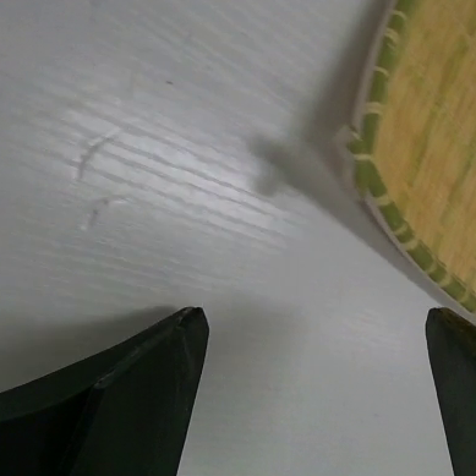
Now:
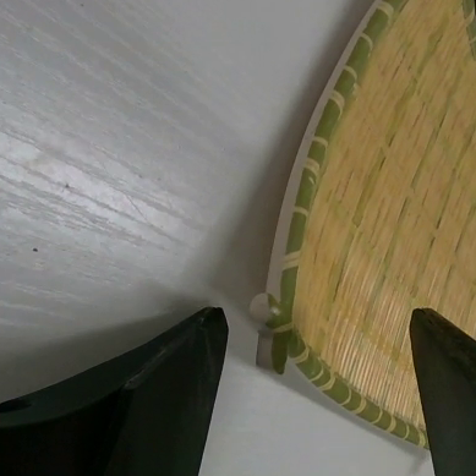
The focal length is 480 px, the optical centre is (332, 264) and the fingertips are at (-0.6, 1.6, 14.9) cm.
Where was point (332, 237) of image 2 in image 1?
[413, 112]
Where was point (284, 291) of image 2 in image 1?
[365, 132]
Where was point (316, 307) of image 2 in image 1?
[398, 169]
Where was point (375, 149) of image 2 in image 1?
[456, 35]
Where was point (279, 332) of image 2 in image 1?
[359, 159]
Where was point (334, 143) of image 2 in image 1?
[414, 22]
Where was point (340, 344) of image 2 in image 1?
[425, 213]
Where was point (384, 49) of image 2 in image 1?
out of view
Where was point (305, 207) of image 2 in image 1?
[386, 69]
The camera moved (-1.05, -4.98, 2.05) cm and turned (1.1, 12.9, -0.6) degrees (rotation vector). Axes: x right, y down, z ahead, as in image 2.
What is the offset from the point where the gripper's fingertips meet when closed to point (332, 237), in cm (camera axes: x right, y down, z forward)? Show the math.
In image 1: (413, 112)
Lens distortion: small
Corrected for the turn = (413, 112) rotated by (-1.1, -12.9, 0.6) degrees = (305, 124)
Disparity in y = 124 − 237 = -113 px
Pixels from centre = 124 − 264 = -140 px
Depth = (focal length × move down − pixels from centre × move ahead) / disparity = (480 × (-4.98) − (-140) × 2.05) / (-113) = (-2390.4 − (-287)) / (-113) = -2103.4 / (-113) = 18.6 cm
Right of the camera = (x − centre x) × depth / focal length = (332 − 332) × 18.6 / 480 = 0.0 cm
Down from the camera = (y − centre y) × depth / focal length = (237 − 264) × 18.6 / 480 = -1.0 cm
Offset = (right, down, depth) − fingertips = (0.0, -1.0, 18.6) − (-0.6, 1.6, 14.9) = (0.6, -2.6, 3.7) cm
Between the fingers? no
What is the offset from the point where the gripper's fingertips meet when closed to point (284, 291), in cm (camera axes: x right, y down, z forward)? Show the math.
In image 1: (365, 132)
Lens distortion: small
Corrected for the turn = (365, 132) rotated by (-1.1, -12.9, 0.6) degrees = (258, 140)
Disparity in y = 140 − 291 = -151 px
Pixels from centre = 140 − 264 = -124 px
Depth = (focal length × move down − pixels from centre × move ahead) / disparity = (480 × (-4.98) − (-124) × 2.05) / (-151) = (-2390.4 − (-254.2)) / (-151) = -2136.2 / (-151) = 14.1 cm
Right of the camera = (x − centre x) × depth / focal length = (284 − 332) × 14.1 / 480 = -1.4 cm
Down from the camera = (y − centre y) × depth / focal length = (291 − 264) × 14.1 / 480 = 0.8 cm
Offset = (right, down, depth) − fingertips = (-1.4, 0.8, 14.1) − (-0.6, 1.6, 14.9) = (-0.8, -0.8, -0.8) cm
Between the fingers? maybe
